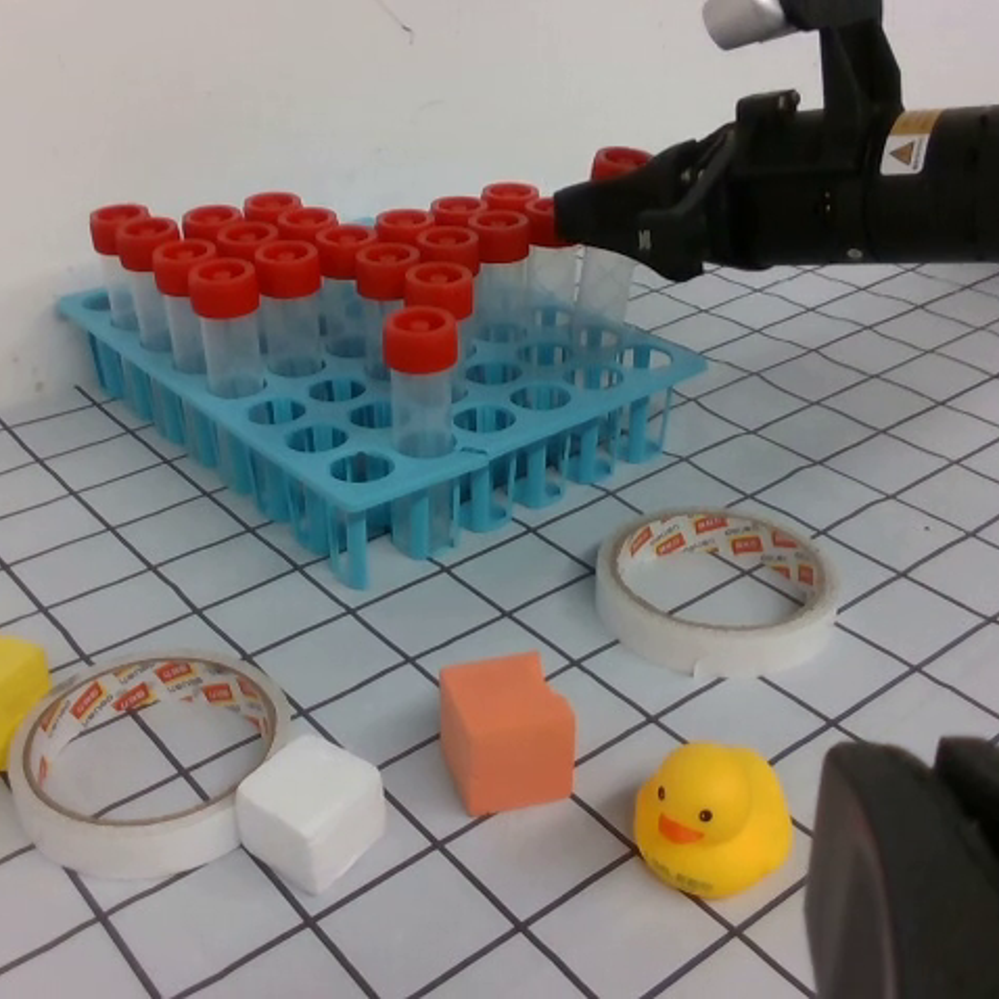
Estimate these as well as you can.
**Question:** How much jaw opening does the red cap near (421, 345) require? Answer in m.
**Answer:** 0.029 m

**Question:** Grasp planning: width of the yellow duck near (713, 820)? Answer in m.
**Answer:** 0.046 m

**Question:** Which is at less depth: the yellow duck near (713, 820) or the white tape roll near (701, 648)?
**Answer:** the yellow duck

